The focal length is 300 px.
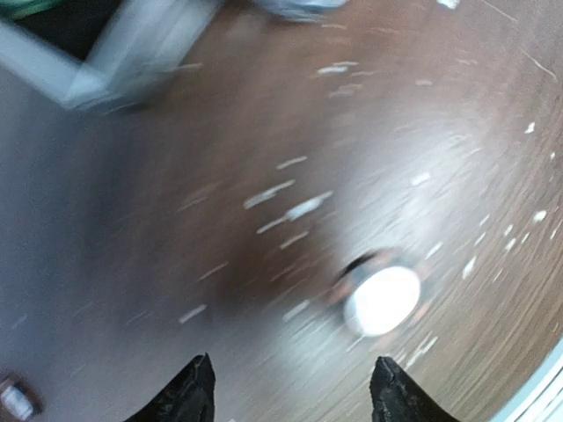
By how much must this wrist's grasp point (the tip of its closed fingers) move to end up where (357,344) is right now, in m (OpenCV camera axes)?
(0.028, 0.001, 0.025)

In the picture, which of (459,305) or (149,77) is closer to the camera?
(149,77)

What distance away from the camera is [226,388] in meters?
0.123

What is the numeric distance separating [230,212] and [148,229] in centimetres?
3.4

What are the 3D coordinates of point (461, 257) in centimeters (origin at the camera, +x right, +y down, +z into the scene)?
(7.2, 1.6, 11.0)

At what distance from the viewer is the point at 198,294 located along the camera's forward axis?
0.367ft

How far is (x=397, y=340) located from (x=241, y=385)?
0.074 metres

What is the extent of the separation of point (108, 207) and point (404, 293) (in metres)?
0.125

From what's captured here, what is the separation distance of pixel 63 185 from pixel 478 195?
174mm

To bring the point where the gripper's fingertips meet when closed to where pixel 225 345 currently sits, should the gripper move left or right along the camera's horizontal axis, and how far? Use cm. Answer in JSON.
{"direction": "left", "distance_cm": 2.8}

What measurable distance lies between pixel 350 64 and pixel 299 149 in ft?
0.118

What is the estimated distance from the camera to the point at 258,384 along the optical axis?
0.123 m

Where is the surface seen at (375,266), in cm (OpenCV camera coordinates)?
(3.3, 1.8, 11.0)

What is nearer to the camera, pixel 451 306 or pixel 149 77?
pixel 149 77

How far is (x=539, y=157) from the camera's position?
3.96 inches

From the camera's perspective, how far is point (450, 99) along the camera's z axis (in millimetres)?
96

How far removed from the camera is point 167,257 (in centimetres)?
10.8

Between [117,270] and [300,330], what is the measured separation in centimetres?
8.1

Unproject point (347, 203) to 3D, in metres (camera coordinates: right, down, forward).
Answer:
(0.021, -0.006, 0.105)

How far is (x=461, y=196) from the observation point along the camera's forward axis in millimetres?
104

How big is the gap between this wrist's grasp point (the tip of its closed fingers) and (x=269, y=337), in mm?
26

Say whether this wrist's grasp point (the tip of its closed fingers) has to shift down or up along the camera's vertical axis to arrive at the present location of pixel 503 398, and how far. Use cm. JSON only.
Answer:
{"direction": "down", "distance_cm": 6.3}

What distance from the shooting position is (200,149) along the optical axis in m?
0.100

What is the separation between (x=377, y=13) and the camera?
0.291 feet
